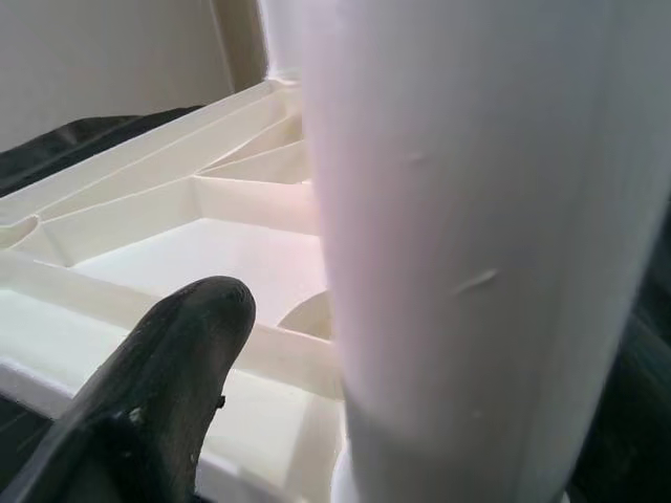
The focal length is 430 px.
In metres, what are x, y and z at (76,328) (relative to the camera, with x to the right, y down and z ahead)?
(-0.104, 0.032, 0.169)

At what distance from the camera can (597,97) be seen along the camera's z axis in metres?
0.042

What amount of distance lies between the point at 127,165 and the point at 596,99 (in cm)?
30.5

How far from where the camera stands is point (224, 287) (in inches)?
3.56

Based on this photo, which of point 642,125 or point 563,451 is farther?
point 563,451

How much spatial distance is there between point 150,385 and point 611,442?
0.219ft

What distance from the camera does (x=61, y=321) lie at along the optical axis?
0.571 ft

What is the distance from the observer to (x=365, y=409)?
6.7 cm

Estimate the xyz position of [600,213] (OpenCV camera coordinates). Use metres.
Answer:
(0.030, -0.004, 0.048)

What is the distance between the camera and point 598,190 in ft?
0.154

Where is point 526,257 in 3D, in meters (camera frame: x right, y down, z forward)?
(0.023, 0.001, 0.050)

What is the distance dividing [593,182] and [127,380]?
0.065 metres

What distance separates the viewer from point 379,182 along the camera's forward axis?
0.053 meters

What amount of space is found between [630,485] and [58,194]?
280 mm

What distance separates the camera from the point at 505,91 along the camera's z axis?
0.042 m

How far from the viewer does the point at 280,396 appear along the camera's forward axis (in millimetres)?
131

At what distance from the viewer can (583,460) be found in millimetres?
62

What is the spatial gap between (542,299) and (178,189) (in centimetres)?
23.7
